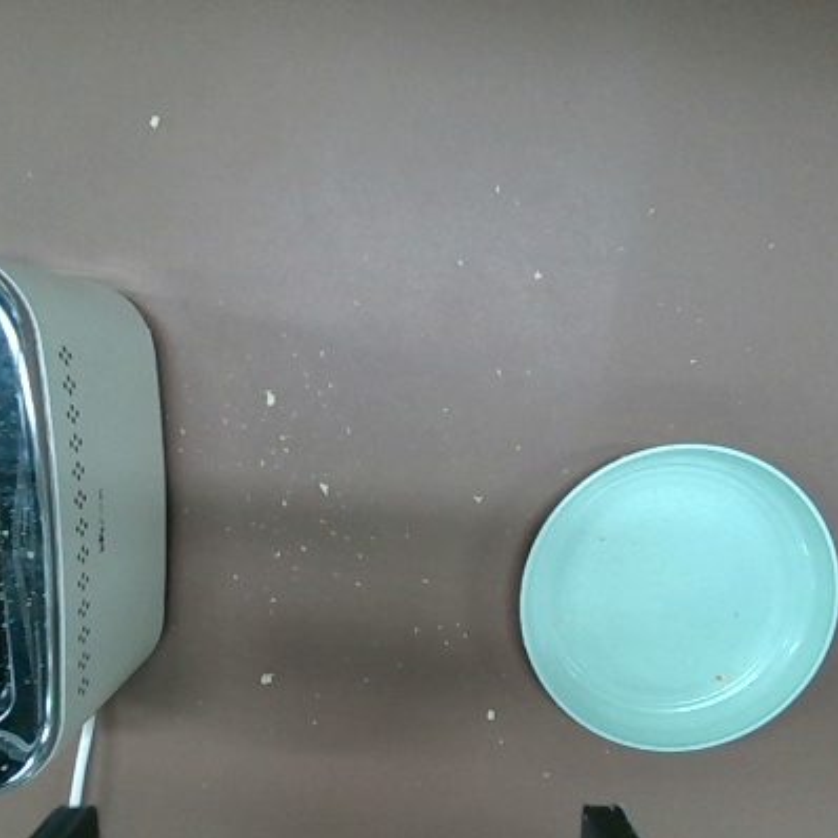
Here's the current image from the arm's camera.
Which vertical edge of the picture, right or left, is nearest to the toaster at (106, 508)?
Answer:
left
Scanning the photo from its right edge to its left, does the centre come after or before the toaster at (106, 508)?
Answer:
before
